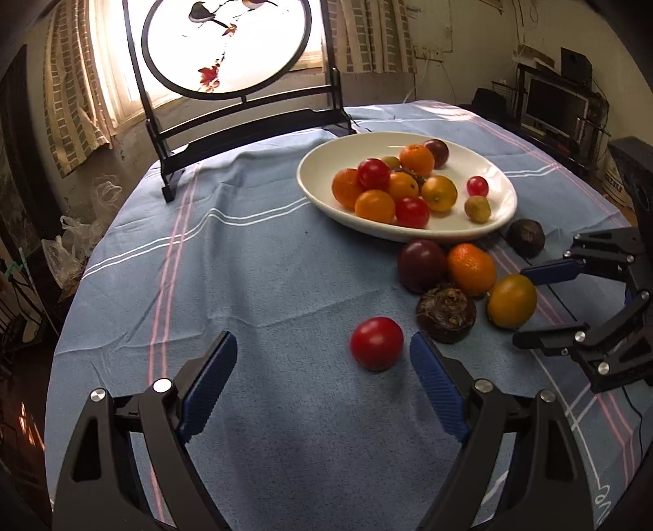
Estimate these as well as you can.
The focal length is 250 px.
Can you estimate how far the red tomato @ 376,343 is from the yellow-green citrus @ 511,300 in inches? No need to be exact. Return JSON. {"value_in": 4}
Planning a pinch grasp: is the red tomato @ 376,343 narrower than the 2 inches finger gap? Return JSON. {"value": true}
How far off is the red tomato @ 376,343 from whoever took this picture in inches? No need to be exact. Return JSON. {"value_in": 5}
